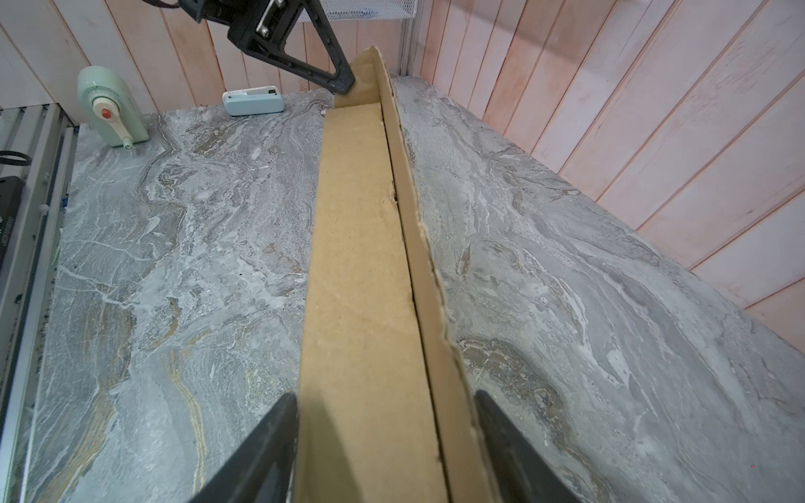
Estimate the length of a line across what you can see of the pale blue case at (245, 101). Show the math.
Real span: about 10.4 cm
Edge pixels: (223, 103), (282, 98)
Apparent span = sqrt((282 - 223)^2 + (103 - 98)^2) = 59 px
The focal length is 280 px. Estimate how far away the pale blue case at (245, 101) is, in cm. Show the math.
Depth = focal length * real span / apparent span = 280 * 10.4 / 59 = 49.4 cm
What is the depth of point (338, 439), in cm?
9.3
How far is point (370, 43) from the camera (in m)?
0.698
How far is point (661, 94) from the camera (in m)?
0.375
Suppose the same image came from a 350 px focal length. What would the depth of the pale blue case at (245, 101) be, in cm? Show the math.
Depth = focal length * real span / apparent span = 350 * 10.4 / 59 = 61.7 cm
